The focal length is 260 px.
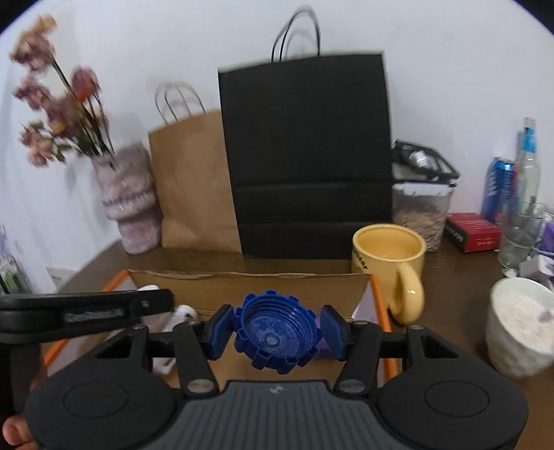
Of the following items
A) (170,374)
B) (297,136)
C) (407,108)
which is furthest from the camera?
(407,108)

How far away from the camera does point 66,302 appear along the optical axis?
3.31 inches

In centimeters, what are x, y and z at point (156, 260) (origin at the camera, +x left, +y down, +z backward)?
(25.4, 2.1, -49.4)

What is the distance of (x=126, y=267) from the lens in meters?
0.488

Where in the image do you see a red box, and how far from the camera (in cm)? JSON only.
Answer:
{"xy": [472, 231], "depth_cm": 36.2}

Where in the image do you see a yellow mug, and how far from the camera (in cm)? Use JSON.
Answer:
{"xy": [389, 262], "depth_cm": 26.8}

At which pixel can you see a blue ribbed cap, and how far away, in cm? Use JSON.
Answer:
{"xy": [276, 333], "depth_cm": 13.2}

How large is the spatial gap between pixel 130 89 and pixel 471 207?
2.662 feet

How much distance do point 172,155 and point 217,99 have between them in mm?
143

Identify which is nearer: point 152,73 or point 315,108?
point 315,108

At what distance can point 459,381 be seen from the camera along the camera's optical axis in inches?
1.91

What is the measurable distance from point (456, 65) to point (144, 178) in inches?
26.51

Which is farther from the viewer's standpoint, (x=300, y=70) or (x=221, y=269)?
(x=221, y=269)

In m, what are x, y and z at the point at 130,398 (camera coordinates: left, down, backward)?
(0.034, 0.035, -0.045)

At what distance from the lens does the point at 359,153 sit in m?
0.335

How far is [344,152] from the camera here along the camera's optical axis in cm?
34.1

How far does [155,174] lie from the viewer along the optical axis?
503mm

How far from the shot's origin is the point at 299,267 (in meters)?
0.419

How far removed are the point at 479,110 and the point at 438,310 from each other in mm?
394

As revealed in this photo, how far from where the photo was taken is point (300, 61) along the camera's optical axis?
29.1 cm

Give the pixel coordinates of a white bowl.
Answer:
(519, 328)
